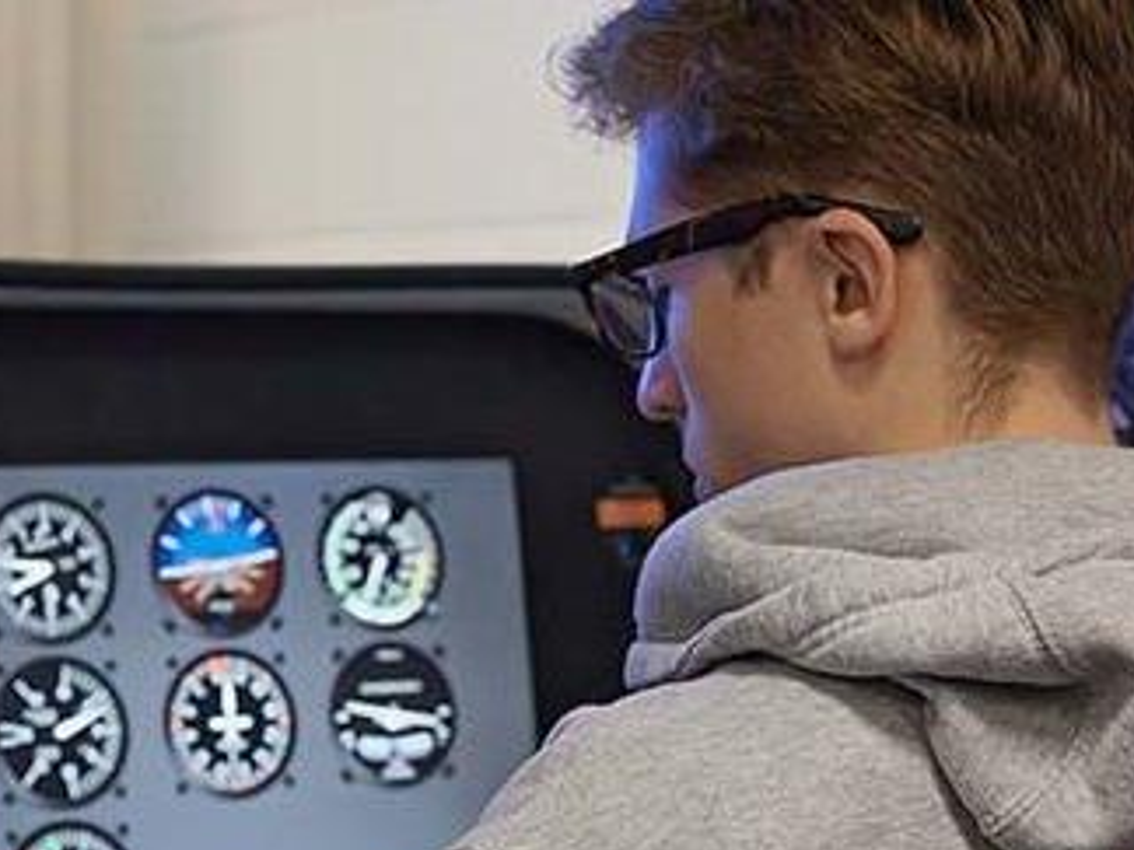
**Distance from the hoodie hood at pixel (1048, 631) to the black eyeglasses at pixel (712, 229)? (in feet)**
Roughly 0.9 feet.

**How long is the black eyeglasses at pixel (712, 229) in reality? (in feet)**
Somewhere around 0.5 feet.

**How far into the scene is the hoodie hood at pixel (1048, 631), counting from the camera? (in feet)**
About 6.0 feet.

